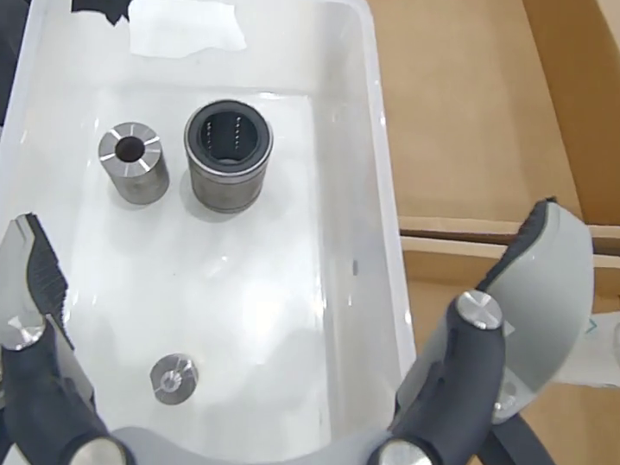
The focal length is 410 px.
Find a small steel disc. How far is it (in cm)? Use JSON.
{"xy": [173, 379], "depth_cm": 21.0}
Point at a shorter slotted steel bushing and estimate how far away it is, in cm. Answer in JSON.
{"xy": [130, 162], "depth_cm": 25.2}
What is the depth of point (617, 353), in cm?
19.4
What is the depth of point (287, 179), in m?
0.314
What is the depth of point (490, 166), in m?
0.331
